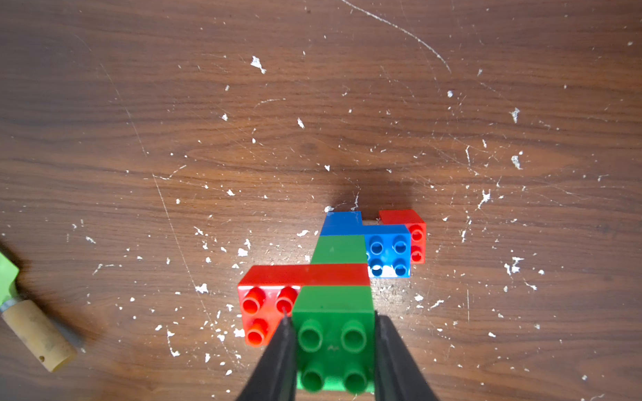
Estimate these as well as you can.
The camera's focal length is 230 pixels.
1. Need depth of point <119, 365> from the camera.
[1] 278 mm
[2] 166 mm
[1]
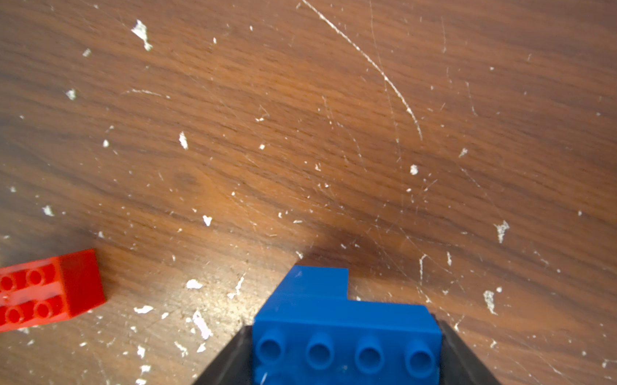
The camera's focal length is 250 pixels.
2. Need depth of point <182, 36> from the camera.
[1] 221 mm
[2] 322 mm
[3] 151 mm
[3]
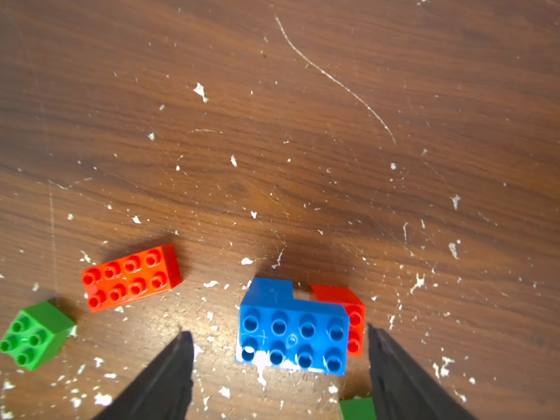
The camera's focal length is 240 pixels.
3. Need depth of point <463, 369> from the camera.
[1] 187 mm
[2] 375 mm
[1]
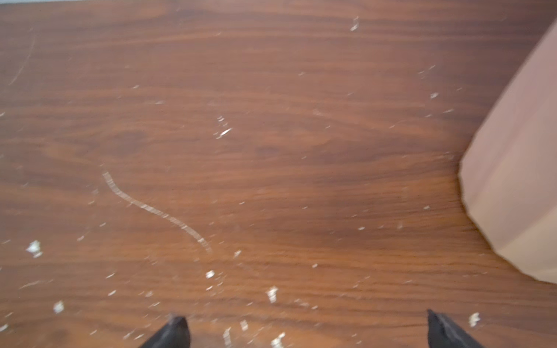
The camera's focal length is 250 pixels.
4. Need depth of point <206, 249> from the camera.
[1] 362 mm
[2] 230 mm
[2]
